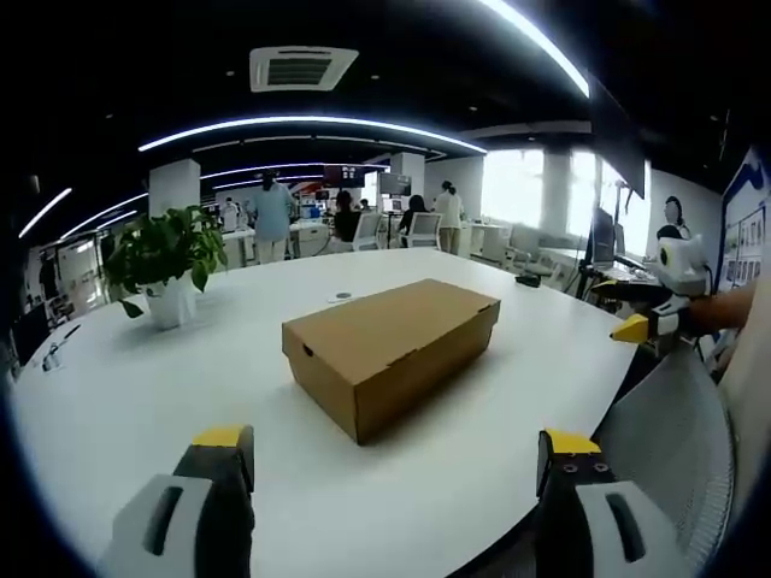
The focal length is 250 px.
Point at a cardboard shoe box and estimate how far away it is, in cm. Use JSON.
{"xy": [368, 355], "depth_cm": 24.3}
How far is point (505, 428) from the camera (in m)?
0.264
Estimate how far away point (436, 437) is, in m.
0.257
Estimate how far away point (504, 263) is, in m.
4.342
